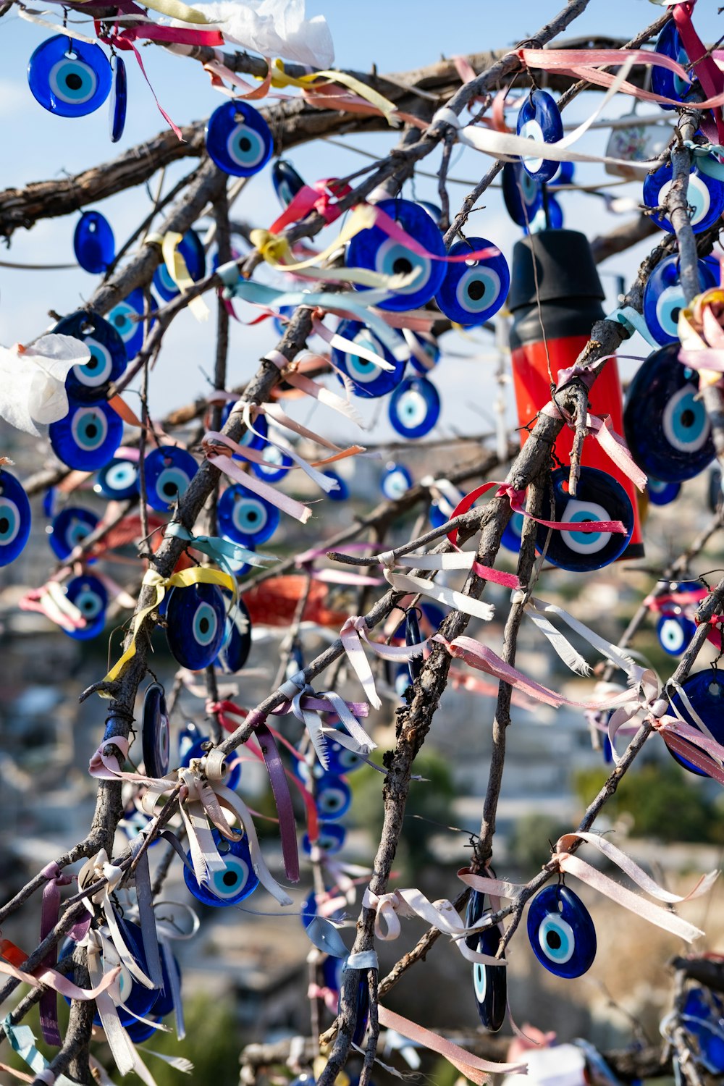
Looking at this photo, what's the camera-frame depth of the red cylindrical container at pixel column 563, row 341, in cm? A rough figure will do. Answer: Along the camera's viewing axis, the red cylindrical container at pixel column 563, row 341 is 120cm out.
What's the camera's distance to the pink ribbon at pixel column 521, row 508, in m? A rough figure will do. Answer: Seen from the camera, the pink ribbon at pixel column 521, row 508 lies at a depth of 0.98m.
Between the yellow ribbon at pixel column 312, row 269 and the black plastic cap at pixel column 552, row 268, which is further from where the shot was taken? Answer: Between the black plastic cap at pixel column 552, row 268 and the yellow ribbon at pixel column 312, row 269, the object deeper in the scene is the black plastic cap.
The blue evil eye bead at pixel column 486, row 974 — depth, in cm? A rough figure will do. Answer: The range from the camera to the blue evil eye bead at pixel column 486, row 974 is 98cm.
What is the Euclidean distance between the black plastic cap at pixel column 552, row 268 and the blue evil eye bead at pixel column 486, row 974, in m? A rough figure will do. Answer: The distance from the black plastic cap at pixel column 552, row 268 to the blue evil eye bead at pixel column 486, row 974 is 0.55m.
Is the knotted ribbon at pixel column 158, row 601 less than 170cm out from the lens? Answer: yes
